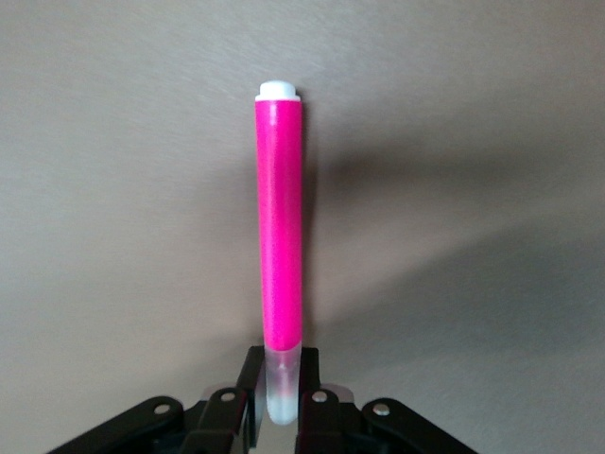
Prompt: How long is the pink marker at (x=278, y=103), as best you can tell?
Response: Maybe 13.4 centimetres.

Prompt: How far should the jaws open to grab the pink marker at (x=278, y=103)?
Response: I'd estimate 1.5 centimetres.

